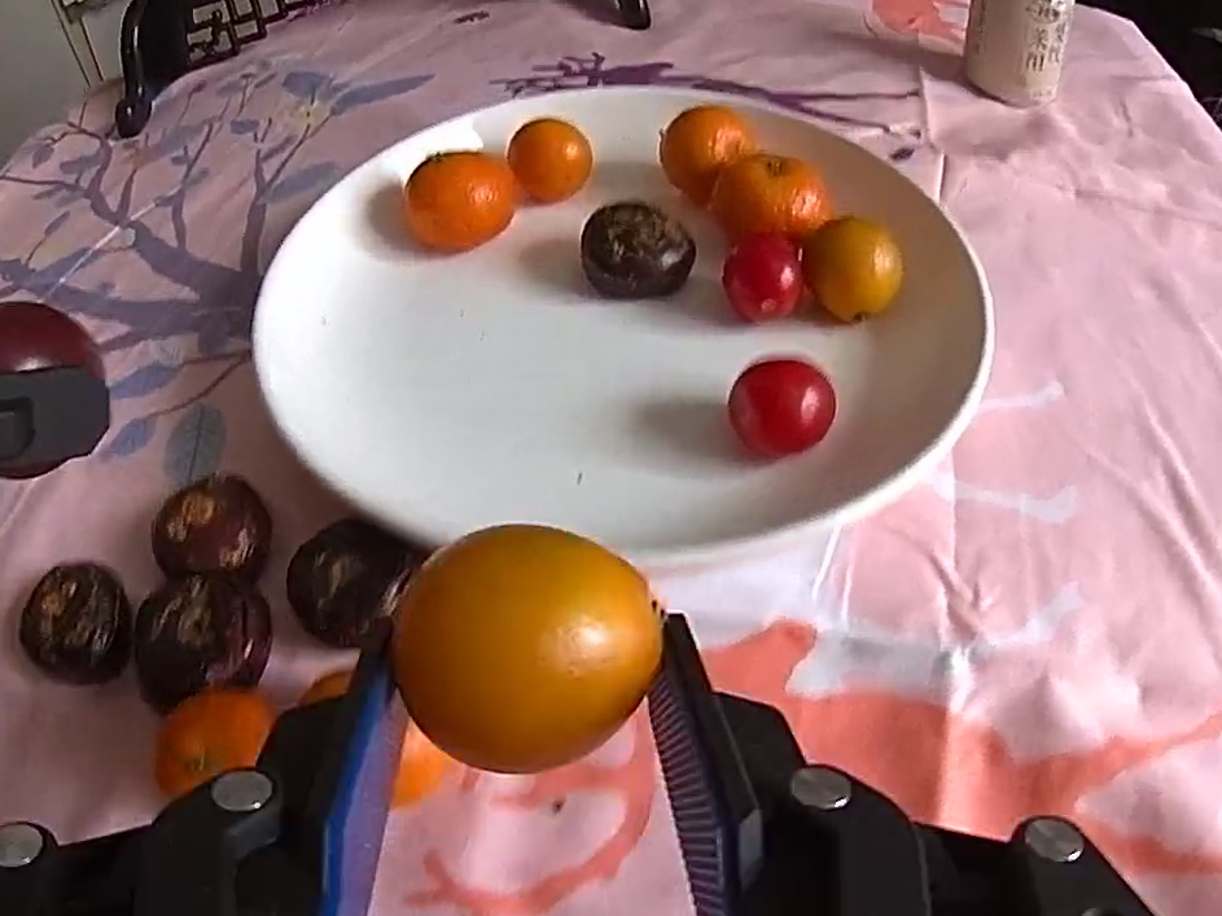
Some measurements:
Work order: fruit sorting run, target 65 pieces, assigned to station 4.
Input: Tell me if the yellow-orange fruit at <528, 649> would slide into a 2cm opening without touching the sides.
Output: Nope.
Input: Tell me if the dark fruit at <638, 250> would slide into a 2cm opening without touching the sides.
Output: Nope.
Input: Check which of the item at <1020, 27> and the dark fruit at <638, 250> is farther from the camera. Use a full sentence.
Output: Depth comparison of the item at <1020, 27> and the dark fruit at <638, 250>: the farther is the item at <1020, 27>.
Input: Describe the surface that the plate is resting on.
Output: It rests on a table covered with a pink cloth printed with branches, leaves and other shapes.
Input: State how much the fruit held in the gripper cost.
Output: The photo can't show what that fruit cost, so I can't tell.
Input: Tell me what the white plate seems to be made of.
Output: It looks like smooth glazed ceramic, though it could be a similar glossy material.
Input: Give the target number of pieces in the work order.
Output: 65 pieces
